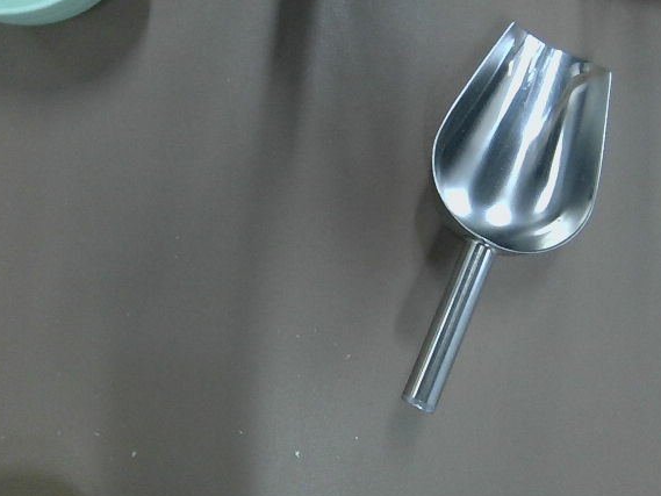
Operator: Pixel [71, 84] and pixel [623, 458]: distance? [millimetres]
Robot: Estimated: 412 mm.
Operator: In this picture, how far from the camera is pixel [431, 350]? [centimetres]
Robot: Estimated at 28.0 cm.
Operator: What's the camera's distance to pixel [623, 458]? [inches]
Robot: Looks like 13.1 in.
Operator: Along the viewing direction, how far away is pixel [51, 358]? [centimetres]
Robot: 32.4 cm from the camera.
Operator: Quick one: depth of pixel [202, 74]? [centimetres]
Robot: It's roughly 33.1 cm from the lens.
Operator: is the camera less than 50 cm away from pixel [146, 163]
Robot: Yes
